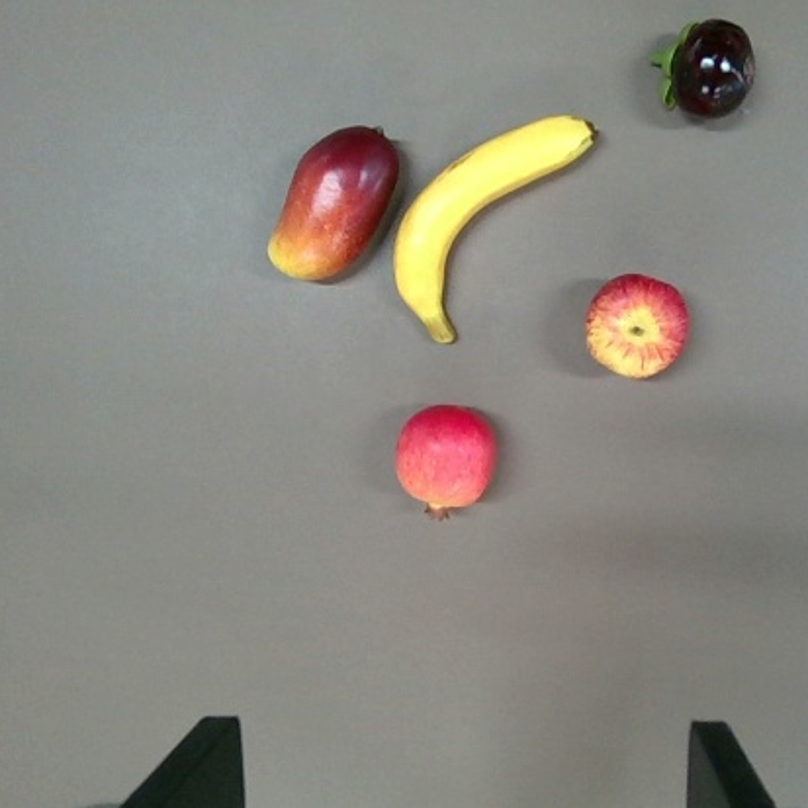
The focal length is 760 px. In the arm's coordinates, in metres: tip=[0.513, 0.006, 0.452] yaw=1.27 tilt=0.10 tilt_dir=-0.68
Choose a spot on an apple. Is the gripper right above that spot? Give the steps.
Apple: at (638, 314)
Where the gripper would land: (520, 450)
Error right in the picture ≈ 0.087 m
Error up in the picture ≈ 0.104 m
Picture right, in the arm's axes = (cos(yaw), sin(yaw)) = (cos(1.27), sin(1.27)) = (0.296, 0.955)
Picture up, in the arm's axes = (-sin(yaw), cos(yaw)) = (-0.955, 0.296)
Move = error right × picture right + error up × picture up = 0.087 × (0.296, 0.955) + 0.104 × (-0.955, 0.296) = (-0.074, 0.114) m
Target = tip + move = (0.513, 0.006) + (-0.074, 0.114) = (0.439, 0.120) m
Distance to move = √((-0.074)² + 0.114²) = 0.136 m
Lined up (within 0.02 m)? 0.136 ≥ 0.02, so no
